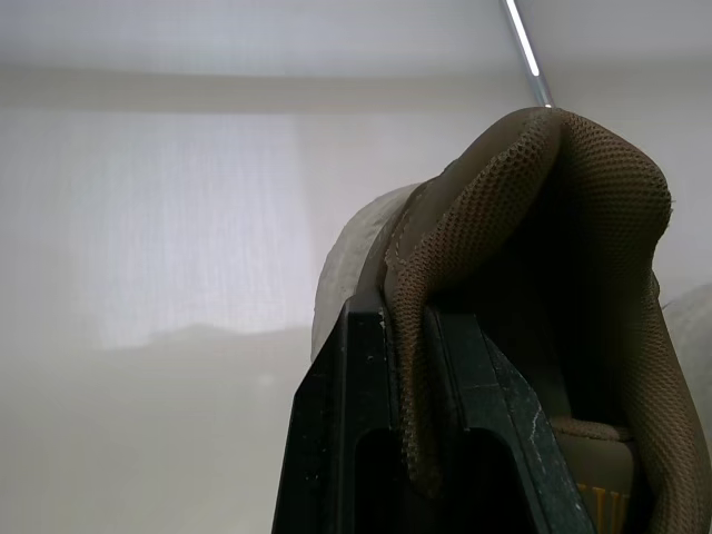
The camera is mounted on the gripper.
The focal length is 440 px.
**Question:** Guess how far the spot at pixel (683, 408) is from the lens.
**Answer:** Approx. 3.4 inches.

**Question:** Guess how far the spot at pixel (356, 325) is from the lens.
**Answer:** Approx. 3.0 inches.

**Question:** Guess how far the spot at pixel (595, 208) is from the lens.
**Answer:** Approx. 3.2 inches.

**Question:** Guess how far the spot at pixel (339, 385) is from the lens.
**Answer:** Approx. 2.6 inches.

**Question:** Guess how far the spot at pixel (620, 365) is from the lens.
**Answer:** Approx. 3.7 inches.

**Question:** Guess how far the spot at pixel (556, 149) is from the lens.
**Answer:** Approx. 3.1 inches.

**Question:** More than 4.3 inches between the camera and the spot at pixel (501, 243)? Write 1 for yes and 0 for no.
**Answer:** 0

